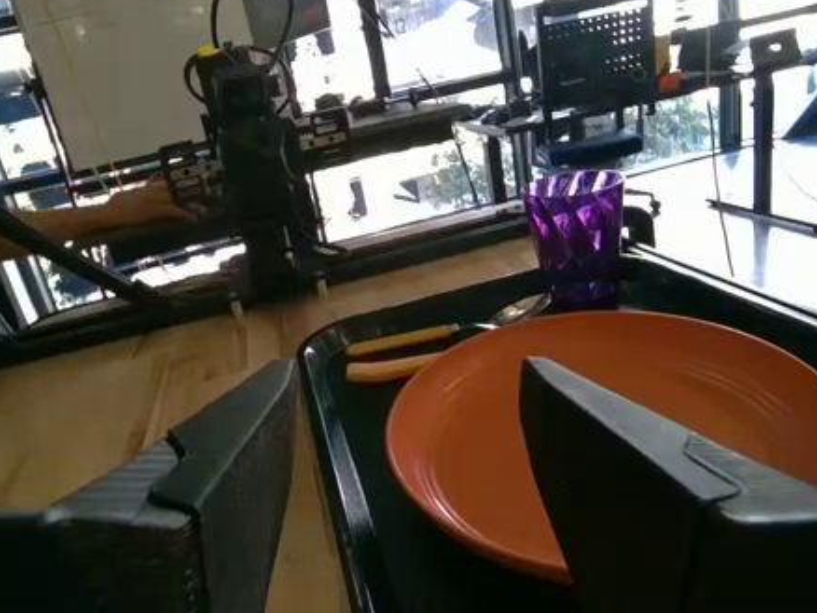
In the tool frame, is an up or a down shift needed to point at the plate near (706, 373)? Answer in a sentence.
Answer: Go down.
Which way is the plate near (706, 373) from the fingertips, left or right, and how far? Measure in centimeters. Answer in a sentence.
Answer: It comes to 21.4 cm to the right.
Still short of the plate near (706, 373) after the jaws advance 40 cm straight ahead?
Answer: No
